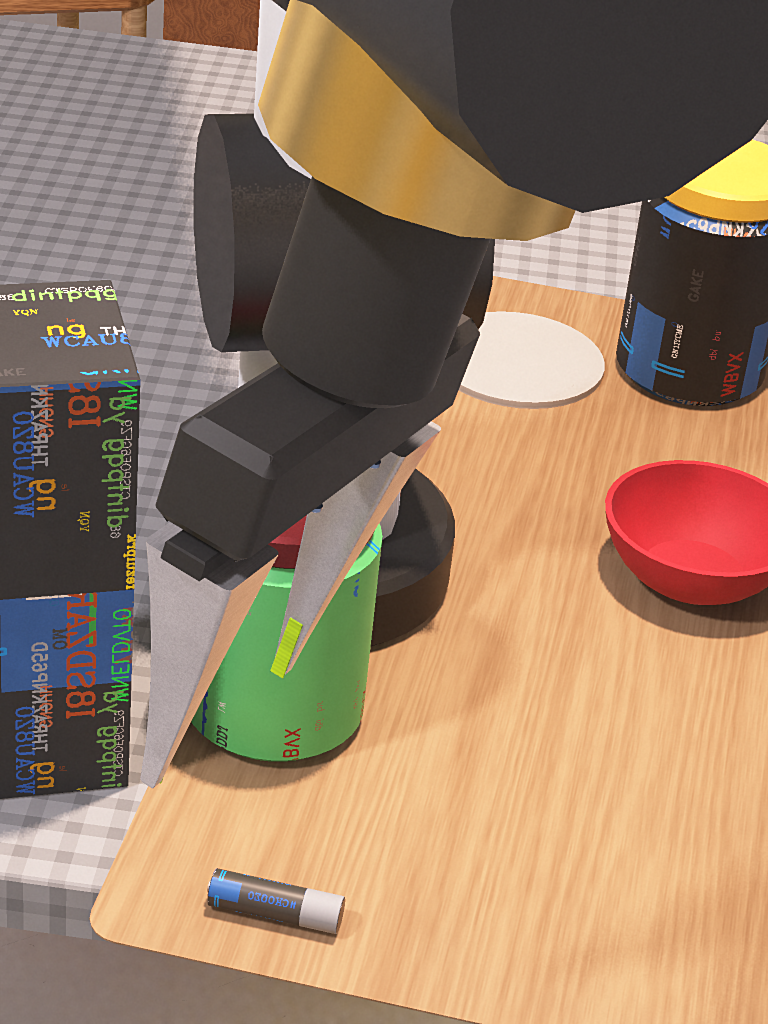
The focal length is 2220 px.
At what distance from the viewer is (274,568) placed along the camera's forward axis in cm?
84.9

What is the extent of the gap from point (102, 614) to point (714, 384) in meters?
0.43

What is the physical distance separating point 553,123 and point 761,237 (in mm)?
642

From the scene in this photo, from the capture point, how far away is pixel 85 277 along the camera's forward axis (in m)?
1.22

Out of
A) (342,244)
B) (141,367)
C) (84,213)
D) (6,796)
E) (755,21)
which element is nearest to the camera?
(755,21)

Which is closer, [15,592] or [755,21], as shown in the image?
[755,21]

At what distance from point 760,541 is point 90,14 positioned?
2.66m

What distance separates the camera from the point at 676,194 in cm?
110.5

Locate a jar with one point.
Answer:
(701, 286)

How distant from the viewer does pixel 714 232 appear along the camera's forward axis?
3.611 feet

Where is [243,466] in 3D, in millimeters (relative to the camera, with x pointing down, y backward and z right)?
(-11, -536, -34)

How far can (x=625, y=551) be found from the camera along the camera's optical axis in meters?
1.00

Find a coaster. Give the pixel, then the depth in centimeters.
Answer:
(531, 363), 117.7 centimeters

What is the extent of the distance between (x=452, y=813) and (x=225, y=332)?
213mm

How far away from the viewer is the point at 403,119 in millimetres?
506

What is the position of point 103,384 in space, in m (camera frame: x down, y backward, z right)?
(-0.045, -0.775, -0.098)

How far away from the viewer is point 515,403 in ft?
3.76

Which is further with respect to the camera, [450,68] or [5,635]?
[5,635]

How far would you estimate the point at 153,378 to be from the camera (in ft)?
3.74
